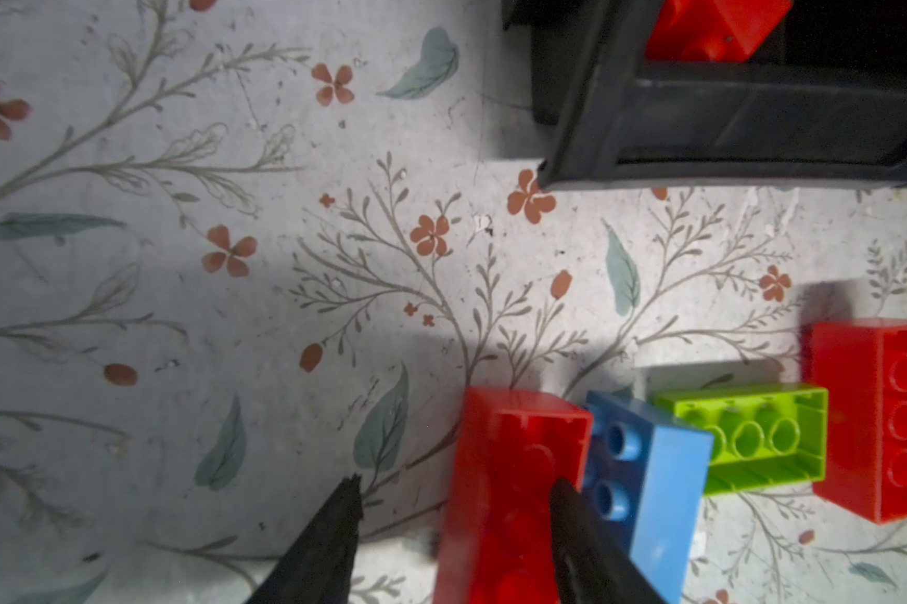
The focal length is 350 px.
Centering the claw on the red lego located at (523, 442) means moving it 1.8 centimeters right and 1.8 centimeters up.
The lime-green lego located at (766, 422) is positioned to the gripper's right.
